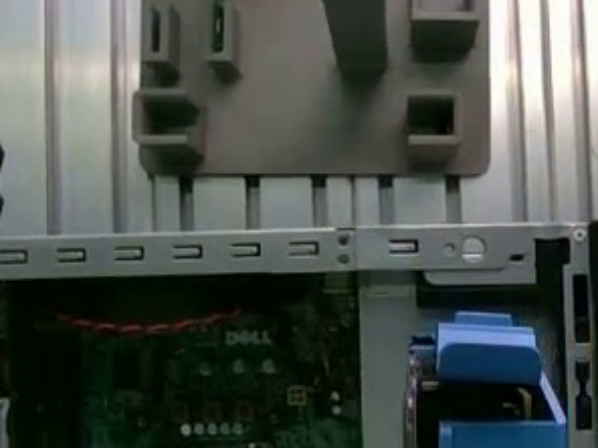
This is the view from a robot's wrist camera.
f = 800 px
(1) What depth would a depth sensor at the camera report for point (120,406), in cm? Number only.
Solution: 46.6
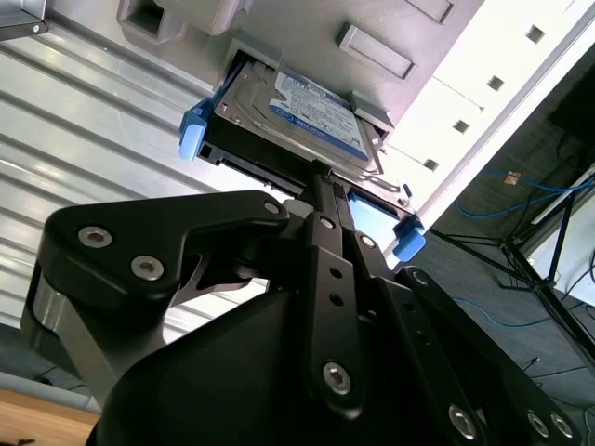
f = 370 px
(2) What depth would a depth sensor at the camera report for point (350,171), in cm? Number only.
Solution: 16.7
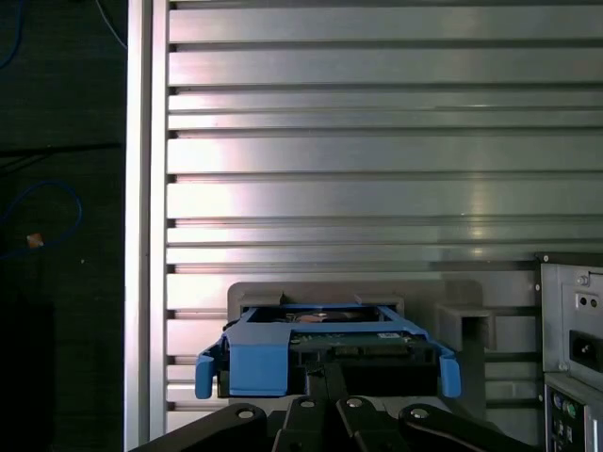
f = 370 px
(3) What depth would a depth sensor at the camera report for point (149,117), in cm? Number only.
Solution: 33.5
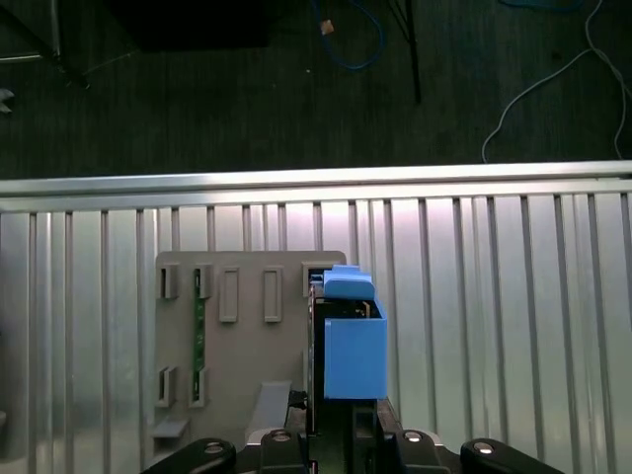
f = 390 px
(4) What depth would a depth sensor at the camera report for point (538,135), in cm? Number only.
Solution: 132.6
